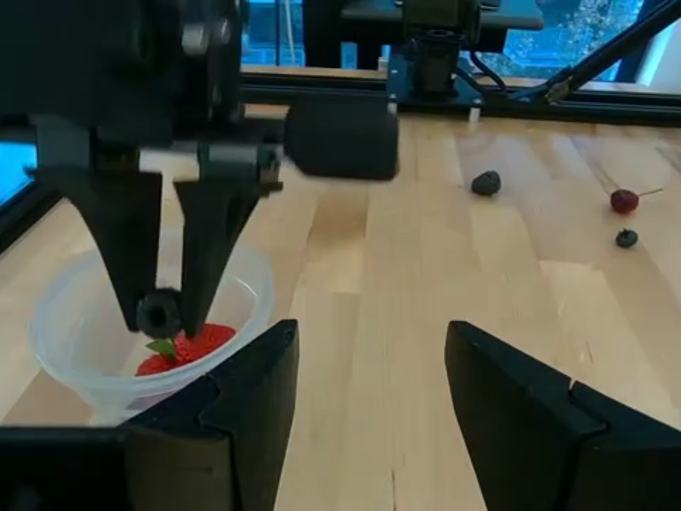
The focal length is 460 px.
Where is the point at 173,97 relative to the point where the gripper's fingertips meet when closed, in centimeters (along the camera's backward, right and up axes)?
(-2.4, -5.7, 6.7)

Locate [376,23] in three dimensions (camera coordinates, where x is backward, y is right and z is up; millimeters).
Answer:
(-880, 69, 444)

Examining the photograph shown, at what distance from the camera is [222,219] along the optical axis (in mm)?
180

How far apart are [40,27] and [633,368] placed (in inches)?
13.49

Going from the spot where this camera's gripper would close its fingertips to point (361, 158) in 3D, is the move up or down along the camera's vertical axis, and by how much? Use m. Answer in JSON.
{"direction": "up", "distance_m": 0.055}

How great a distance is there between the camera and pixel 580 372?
0.288m

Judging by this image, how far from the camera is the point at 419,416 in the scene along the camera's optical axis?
0.259m

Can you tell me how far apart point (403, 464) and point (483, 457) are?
169 mm

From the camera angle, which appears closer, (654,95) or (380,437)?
(380,437)

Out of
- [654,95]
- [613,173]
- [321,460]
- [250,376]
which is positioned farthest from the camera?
[654,95]

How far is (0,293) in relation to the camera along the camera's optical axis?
1.071 ft

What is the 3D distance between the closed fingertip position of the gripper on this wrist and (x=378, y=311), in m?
0.217

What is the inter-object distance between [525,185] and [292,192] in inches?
9.44

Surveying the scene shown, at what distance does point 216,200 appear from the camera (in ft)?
0.562

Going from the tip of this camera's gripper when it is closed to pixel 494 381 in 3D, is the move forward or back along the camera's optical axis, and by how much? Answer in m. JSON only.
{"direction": "back", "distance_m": 0.030}

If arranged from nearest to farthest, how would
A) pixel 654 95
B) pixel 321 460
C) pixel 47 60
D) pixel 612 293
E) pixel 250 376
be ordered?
pixel 250 376 → pixel 47 60 → pixel 321 460 → pixel 612 293 → pixel 654 95

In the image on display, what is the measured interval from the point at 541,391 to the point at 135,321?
0.177m

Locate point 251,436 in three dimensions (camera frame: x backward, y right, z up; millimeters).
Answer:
(-67, -13, -27)

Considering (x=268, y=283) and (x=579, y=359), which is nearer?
(x=268, y=283)

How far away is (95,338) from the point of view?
0.761 ft

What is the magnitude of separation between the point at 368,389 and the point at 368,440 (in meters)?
0.033

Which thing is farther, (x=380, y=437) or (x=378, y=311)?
(x=378, y=311)

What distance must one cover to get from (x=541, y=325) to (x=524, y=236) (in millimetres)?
109

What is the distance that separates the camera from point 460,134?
0.576 metres

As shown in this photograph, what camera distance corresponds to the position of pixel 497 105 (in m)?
0.610

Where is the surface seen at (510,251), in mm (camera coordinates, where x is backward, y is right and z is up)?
(-385, 141, 3)

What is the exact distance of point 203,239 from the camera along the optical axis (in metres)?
0.186
